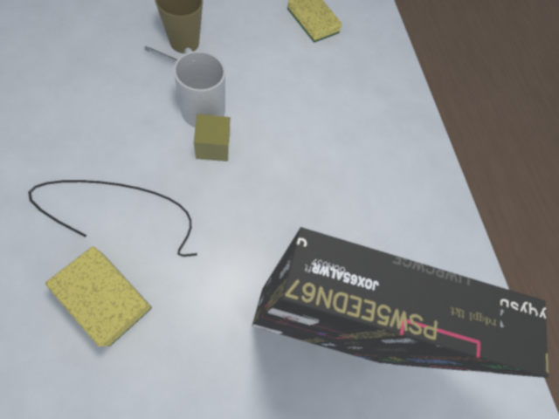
What distance is the block at [211, 137] from the camera at?
Options: 1174 mm | 116 mm | 251 mm | 543 mm
Answer:
543 mm
Please give distance of the block at [211, 137] from point [200, 71].
Options: 245 mm | 124 mm | 174 mm
Answer:
124 mm
Looking at this photo, what's the depth of the cup at [182, 25]?
Options: 922 mm | 592 mm | 381 mm
Answer:
592 mm
Estimate depth: the sponge at [314, 18].
Options: 708 mm | 1249 mm
Answer:
708 mm
camera to point [202, 111] distance pls
Options: 264 mm | 1193 mm | 124 mm | 561 mm
Answer:
561 mm
